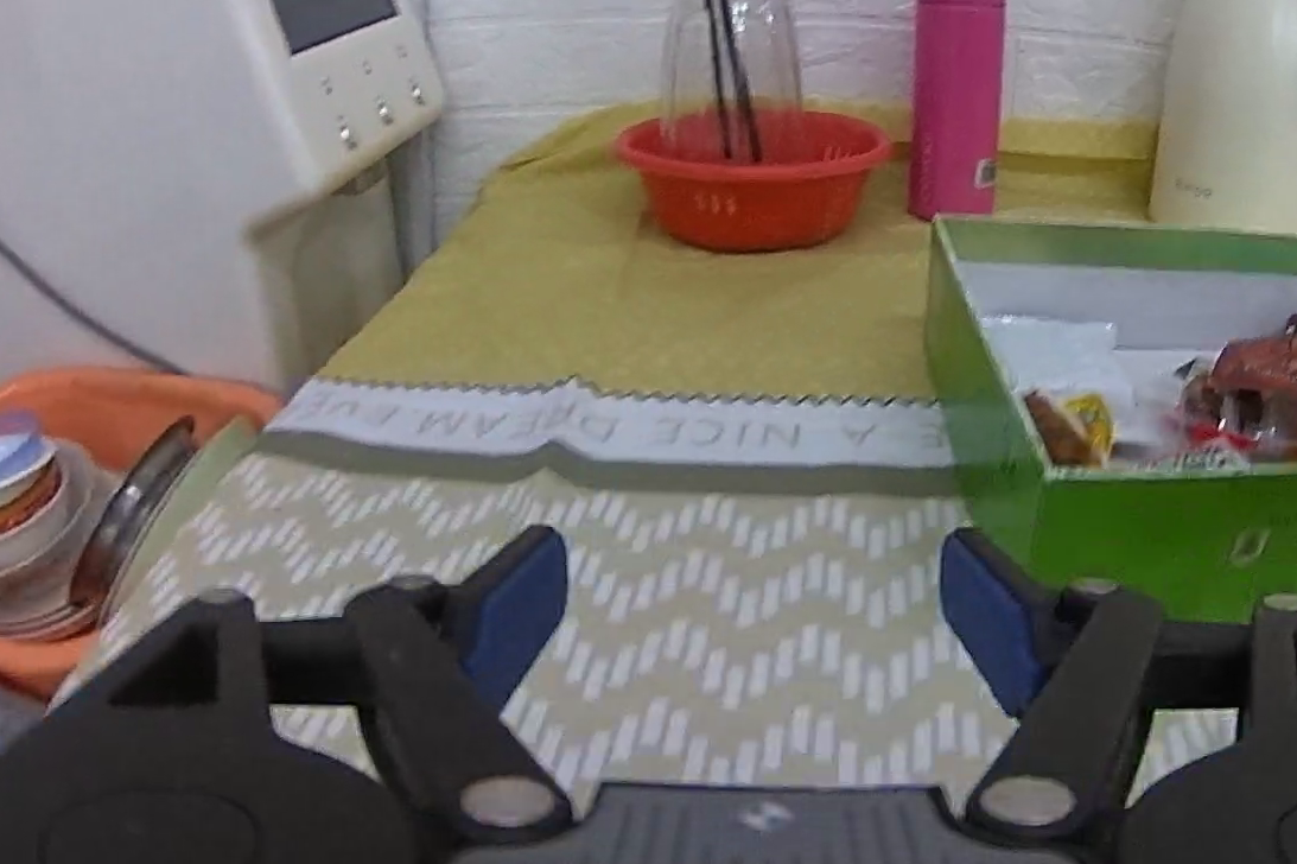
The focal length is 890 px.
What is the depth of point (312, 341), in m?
0.59
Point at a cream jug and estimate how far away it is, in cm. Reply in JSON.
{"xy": [1250, 74], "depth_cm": 53.9}
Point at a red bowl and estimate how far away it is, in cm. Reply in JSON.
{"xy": [751, 175], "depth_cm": 51.0}
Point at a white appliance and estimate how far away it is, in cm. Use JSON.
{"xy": [140, 109], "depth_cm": 44.9}
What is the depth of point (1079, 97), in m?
0.67
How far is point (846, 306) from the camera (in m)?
0.49
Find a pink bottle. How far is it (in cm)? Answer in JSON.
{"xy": [958, 80], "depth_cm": 58.3}
